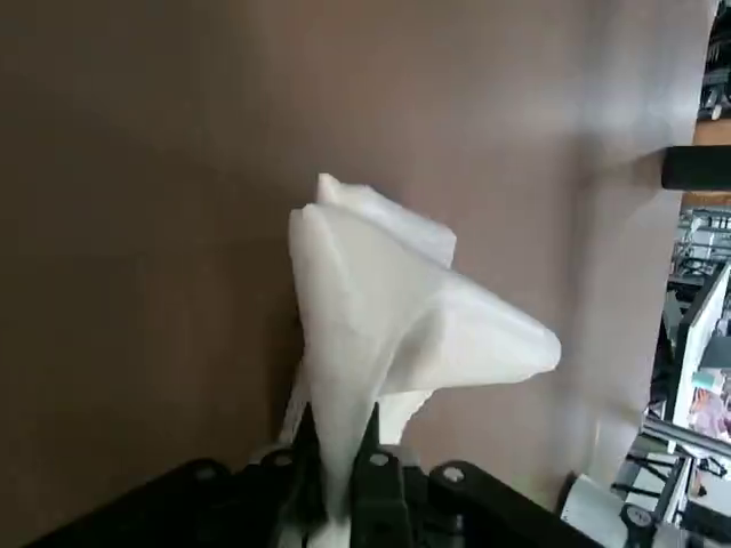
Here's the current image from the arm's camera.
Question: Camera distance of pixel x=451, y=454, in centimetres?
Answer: about 44.8 centimetres

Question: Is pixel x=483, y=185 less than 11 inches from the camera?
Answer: no

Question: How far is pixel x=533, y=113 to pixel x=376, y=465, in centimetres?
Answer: about 45.9 centimetres

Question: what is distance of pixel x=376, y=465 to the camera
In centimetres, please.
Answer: about 10.7 centimetres

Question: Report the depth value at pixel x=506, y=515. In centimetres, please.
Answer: about 8.8 centimetres

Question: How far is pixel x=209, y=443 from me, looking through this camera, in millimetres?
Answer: about 254 millimetres

